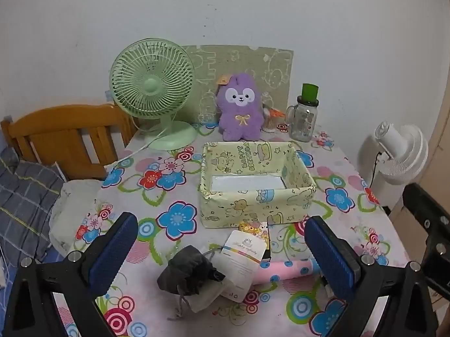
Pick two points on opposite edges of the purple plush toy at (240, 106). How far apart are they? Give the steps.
True size ≈ 12.9 cm
Endpoints: (220, 109), (261, 105)
Apparent size = sqrt((261 - 220)^2 + (109 - 105)^2) = 41 px
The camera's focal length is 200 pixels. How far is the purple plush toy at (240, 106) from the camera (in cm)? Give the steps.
Distance = focal length * true size / apparent size = 200 * 12.9 / 41 = 62.9 cm
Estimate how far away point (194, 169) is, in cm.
51.6
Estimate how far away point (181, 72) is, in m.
0.445
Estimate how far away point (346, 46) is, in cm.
56.0
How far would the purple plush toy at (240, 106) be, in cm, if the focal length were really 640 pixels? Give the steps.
Distance = focal length * true size / apparent size = 640 * 12.9 / 41 = 201.4 cm
